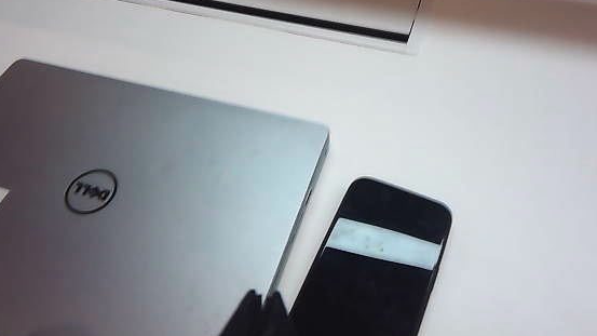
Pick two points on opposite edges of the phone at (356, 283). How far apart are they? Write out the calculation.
Actual span ≈ 8.1 cm
Edges: (309, 268), (424, 306)
Span in the image = √((424 - 309)² + (306 - 268)²) = 121 px
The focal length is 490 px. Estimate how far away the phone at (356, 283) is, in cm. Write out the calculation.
Depth = focal length × actual span / span in the image = 490 × 8.1 / 121 = 32.8 cm
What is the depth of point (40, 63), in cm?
48.1
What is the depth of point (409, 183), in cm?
39.9
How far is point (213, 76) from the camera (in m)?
0.488
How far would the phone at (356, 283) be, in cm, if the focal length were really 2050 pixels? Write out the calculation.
Depth = focal length × actual span / span in the image = 2050 × 8.1 / 121 = 137.2 cm
